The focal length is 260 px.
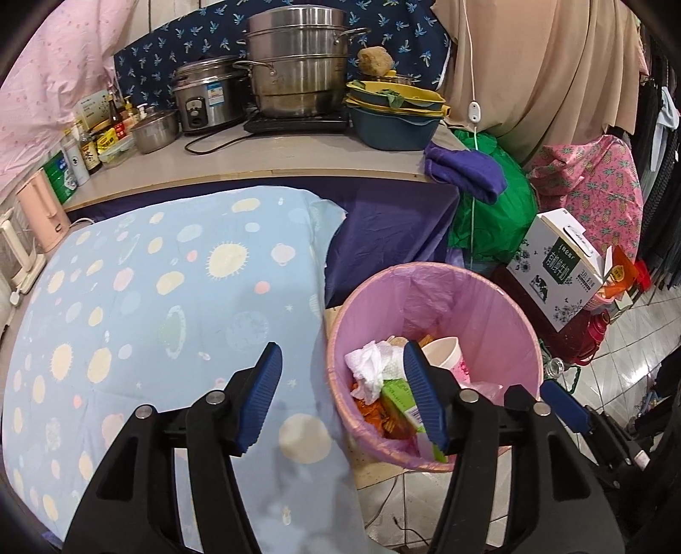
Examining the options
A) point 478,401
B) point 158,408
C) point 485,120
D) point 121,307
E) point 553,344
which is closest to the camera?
point 478,401

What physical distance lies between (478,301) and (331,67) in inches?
24.71

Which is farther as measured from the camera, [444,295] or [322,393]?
[444,295]

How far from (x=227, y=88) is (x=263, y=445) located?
0.893 metres

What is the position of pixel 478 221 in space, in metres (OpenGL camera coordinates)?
(0.382, 0.153, -0.652)

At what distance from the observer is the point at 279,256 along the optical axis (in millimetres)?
361

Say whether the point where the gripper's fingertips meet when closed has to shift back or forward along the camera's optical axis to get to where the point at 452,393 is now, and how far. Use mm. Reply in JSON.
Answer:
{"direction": "back", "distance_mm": 55}

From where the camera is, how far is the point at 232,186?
0.488 meters

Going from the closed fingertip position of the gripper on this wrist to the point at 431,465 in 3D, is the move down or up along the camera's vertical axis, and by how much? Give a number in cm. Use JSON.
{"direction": "down", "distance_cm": 12.1}

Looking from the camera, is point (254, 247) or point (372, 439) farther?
point (254, 247)

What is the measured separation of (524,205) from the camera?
616 mm

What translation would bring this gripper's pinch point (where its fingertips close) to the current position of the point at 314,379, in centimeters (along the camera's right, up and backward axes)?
(-2.7, -7.0, -12.2)

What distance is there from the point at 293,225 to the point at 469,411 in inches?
15.16

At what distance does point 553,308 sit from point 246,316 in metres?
0.763

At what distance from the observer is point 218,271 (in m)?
0.334

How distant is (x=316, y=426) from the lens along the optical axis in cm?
21.9

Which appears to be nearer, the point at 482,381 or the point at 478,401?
the point at 478,401

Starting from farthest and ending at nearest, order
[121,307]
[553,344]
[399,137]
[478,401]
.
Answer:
[553,344]
[399,137]
[121,307]
[478,401]

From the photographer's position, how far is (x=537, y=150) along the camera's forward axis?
2.406ft

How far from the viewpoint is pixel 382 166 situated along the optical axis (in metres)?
0.486

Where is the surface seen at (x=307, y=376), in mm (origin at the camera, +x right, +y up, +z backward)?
(-35, -102, -254)

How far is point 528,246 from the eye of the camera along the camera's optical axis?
611 millimetres

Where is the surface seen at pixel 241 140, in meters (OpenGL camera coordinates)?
(-0.271, 0.368, -0.604)

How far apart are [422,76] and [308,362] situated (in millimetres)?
908

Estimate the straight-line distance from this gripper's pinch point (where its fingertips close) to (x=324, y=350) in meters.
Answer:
0.155

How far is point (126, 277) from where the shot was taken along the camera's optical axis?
317 mm

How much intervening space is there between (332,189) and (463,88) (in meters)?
0.623
